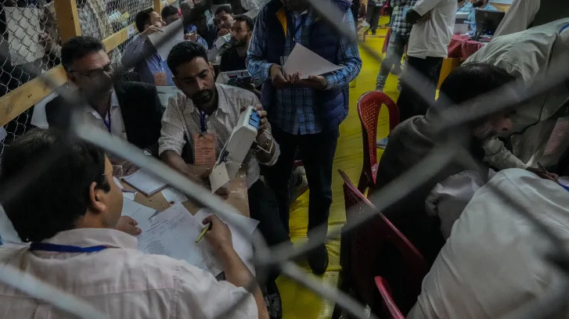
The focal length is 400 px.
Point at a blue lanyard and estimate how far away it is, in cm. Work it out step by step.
Position in the image: (64, 248)
Edge pixels: (30, 246), (106, 248)
Apparent size = sqrt((106 - 30)**2 + (248 - 246)**2) = 76 px
Actual size ~ 15.0 cm
Distance from the camera = focal length * actual size / apparent size = 400 * 15.0 / 76 = 78.9 cm
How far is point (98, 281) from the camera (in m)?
0.727
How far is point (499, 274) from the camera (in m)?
0.737
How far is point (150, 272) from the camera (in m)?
0.745
